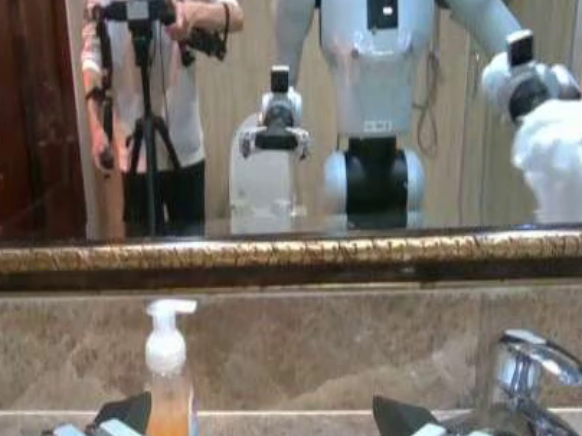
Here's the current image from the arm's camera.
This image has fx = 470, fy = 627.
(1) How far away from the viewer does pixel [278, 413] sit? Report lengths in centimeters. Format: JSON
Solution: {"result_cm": 53}
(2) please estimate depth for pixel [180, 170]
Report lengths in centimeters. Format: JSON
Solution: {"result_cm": 150}
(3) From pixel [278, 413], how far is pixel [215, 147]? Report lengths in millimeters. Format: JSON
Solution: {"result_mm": 2121}
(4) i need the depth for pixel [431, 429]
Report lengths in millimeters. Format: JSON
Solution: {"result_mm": 142}
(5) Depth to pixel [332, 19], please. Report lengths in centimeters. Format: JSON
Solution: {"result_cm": 110}
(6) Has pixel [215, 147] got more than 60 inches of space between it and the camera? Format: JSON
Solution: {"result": true}
